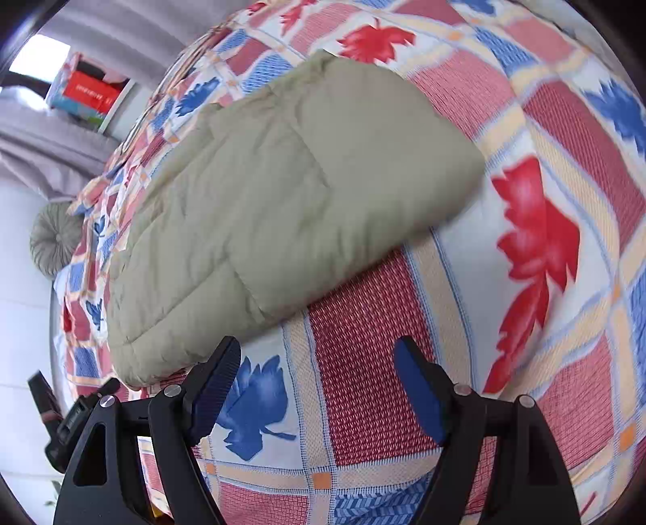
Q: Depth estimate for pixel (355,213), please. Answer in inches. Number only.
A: 6.0
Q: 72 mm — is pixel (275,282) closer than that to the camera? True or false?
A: false
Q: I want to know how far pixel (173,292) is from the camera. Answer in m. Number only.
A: 0.193
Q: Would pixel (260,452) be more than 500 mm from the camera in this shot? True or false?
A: false
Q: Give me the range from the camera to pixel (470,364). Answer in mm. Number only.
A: 131
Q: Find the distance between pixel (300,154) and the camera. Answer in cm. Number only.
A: 17.4
